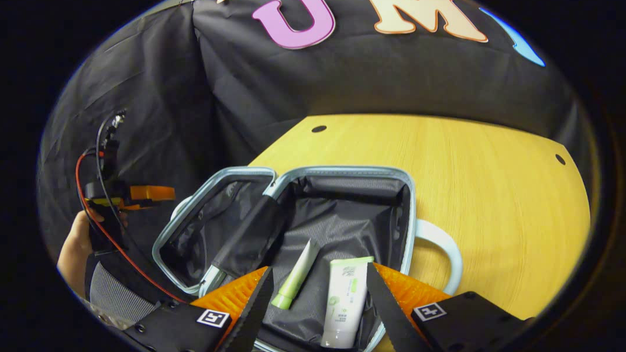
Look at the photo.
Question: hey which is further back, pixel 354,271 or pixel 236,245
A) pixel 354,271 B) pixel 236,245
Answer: B

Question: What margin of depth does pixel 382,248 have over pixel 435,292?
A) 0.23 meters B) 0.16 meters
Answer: B

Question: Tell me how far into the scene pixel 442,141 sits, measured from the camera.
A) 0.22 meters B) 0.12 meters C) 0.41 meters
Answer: C

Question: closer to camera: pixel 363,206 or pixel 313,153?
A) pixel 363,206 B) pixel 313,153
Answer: A

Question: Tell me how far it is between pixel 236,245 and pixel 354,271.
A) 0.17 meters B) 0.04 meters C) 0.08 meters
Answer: A

